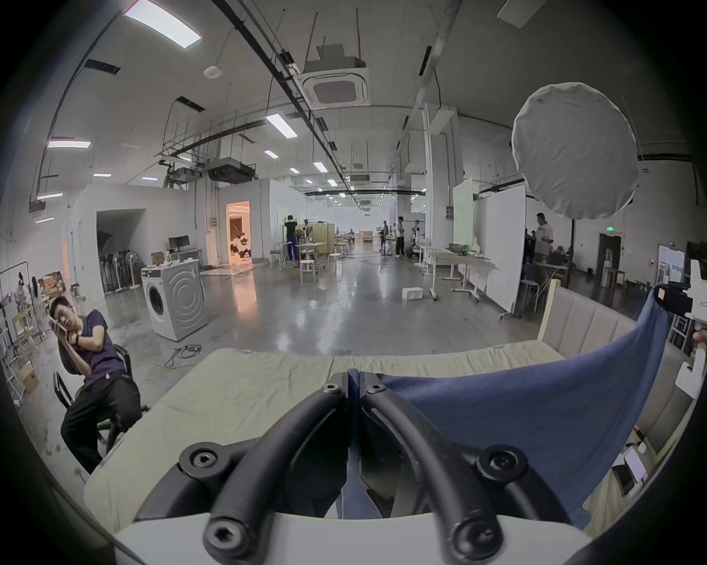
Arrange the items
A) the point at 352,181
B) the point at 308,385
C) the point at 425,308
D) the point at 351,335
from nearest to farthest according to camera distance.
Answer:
the point at 308,385 → the point at 351,335 → the point at 425,308 → the point at 352,181

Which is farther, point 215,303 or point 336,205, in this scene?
point 336,205

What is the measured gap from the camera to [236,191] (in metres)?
6.224

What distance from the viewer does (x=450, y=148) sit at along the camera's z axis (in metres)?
4.906

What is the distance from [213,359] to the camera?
91.3 cm

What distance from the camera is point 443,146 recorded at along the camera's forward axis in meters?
4.915

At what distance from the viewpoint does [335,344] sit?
6.693 ft

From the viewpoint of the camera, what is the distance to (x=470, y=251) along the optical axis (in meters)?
3.333

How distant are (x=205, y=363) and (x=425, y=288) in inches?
145.92

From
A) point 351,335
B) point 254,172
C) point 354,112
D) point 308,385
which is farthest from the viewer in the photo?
point 254,172

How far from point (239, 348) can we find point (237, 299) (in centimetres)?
178.1

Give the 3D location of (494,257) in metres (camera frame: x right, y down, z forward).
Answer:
(2.280, -0.415, 2.891)

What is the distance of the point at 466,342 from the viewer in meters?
1.918

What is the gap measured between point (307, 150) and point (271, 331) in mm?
6599

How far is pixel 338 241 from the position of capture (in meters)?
6.982

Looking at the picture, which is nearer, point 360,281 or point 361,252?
point 360,281

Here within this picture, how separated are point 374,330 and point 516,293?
197.3 centimetres

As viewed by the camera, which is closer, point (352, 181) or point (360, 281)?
point (360, 281)

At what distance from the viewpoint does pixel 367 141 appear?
6423 millimetres

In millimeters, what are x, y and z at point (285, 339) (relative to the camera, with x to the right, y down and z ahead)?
(-731, 605, 2136)

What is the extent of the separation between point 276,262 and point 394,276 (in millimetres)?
3721

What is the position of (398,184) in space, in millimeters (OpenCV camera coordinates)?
(1596, -3482, 6782)

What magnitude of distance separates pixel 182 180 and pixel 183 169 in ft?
1.552
